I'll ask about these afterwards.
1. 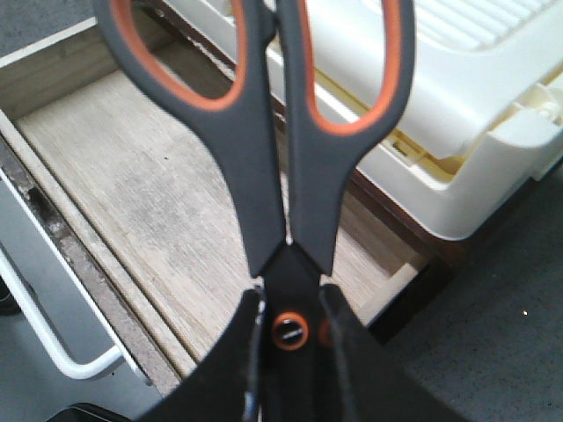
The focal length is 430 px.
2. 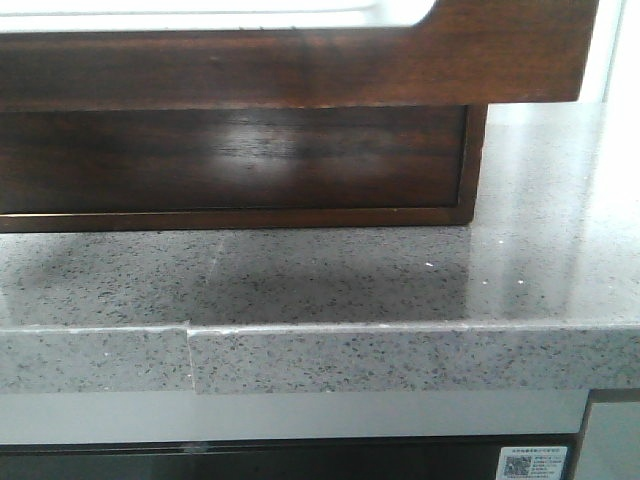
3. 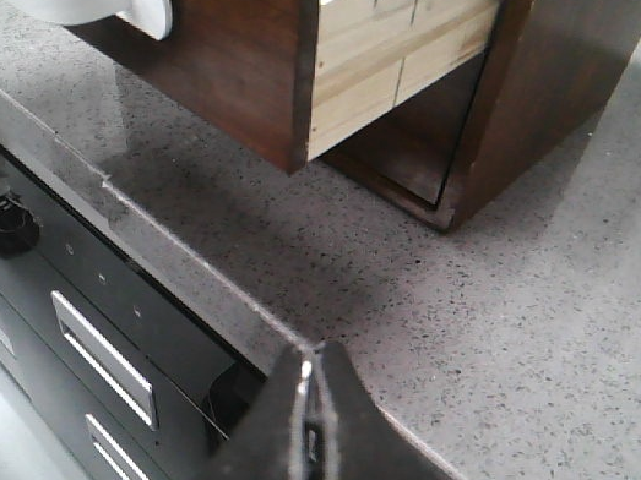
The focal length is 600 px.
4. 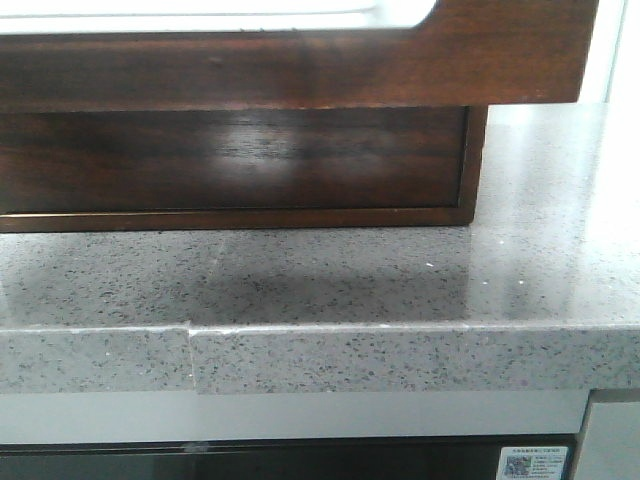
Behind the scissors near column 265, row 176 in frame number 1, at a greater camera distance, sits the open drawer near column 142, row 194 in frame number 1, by 0.215 m.
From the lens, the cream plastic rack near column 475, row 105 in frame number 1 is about 0.179 m away.
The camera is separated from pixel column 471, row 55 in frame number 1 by 0.198 m.
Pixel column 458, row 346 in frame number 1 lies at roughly 0.402 m from the camera.
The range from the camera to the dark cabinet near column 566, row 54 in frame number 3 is 0.339 m.
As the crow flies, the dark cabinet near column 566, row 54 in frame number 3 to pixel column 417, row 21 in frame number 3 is 0.155 m.
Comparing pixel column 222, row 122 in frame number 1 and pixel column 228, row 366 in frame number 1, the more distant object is pixel column 222, row 122 in frame number 1.
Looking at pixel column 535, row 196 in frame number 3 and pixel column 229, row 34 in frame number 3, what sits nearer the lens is pixel column 229, row 34 in frame number 3.
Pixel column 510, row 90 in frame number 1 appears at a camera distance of 0.185 m.
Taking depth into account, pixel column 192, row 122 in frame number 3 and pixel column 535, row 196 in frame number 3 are 0.240 m apart.
